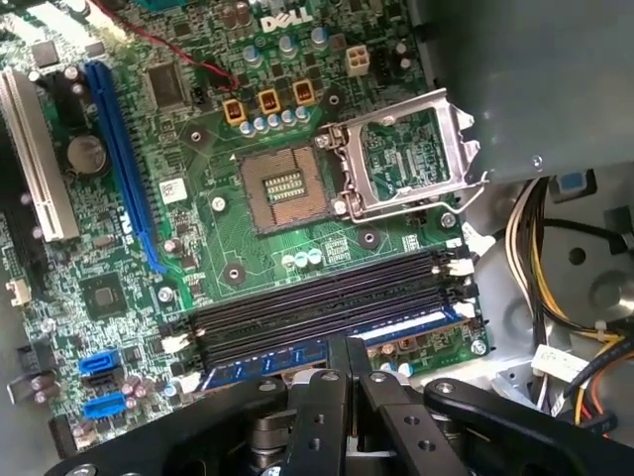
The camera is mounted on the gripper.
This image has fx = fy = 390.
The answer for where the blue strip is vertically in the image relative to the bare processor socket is down.
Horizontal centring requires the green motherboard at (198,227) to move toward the right.
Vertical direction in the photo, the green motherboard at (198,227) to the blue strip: down.
